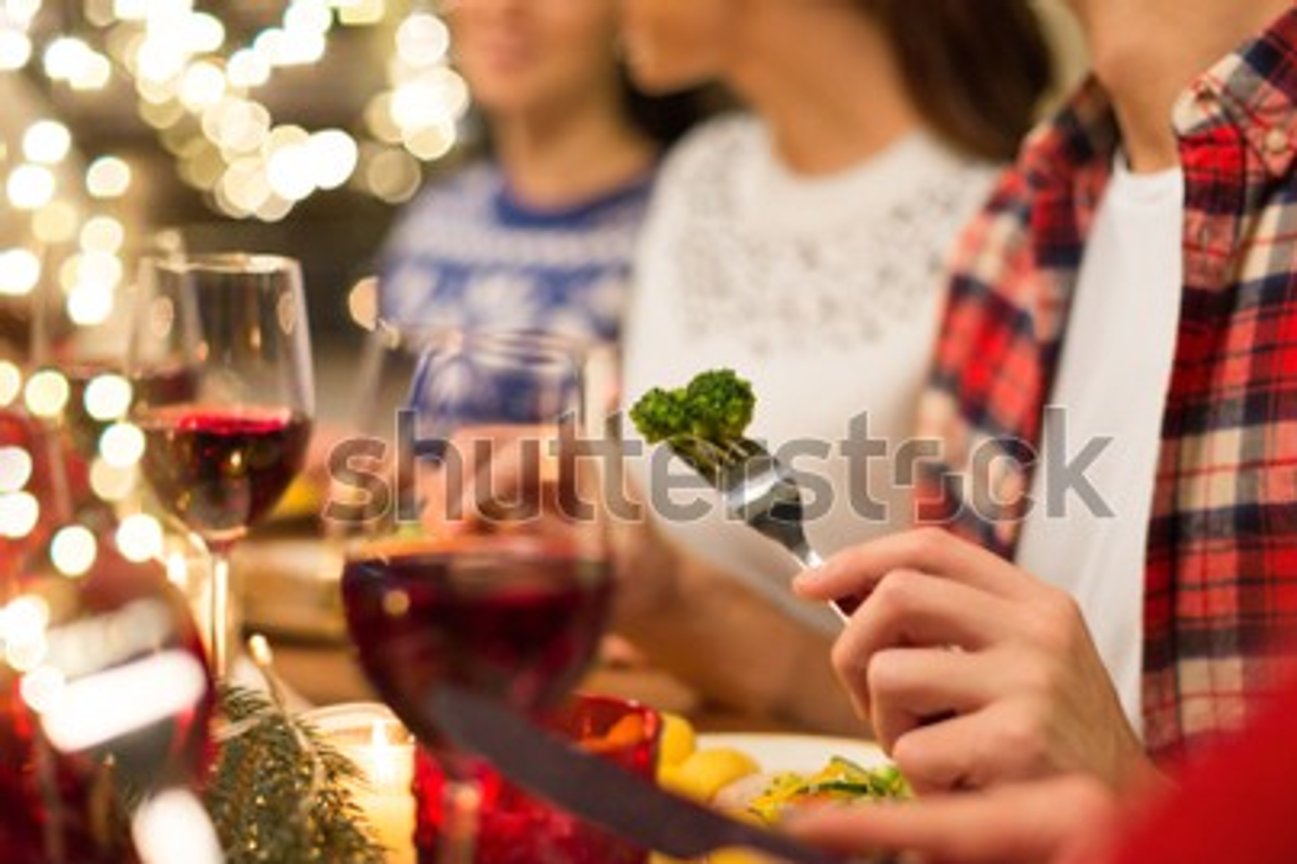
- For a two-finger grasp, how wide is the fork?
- 2.4 centimetres
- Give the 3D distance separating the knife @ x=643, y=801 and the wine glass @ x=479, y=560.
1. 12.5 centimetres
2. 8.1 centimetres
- 2.
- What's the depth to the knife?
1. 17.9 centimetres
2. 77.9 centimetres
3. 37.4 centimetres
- 2.
